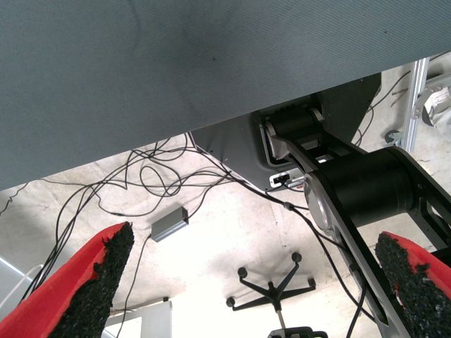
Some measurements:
Prompt: What's the small grey box's width (m)? Answer in JSON.
Response: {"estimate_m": 0.10}

